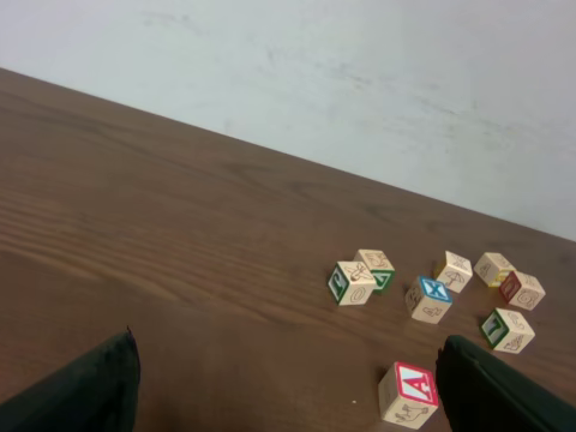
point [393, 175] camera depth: 0.627 meters.
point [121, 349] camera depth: 0.086 meters.
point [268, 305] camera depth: 0.335 meters.
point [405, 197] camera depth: 0.610 meters.
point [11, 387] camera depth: 0.220 meters.
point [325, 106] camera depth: 0.572 meters.
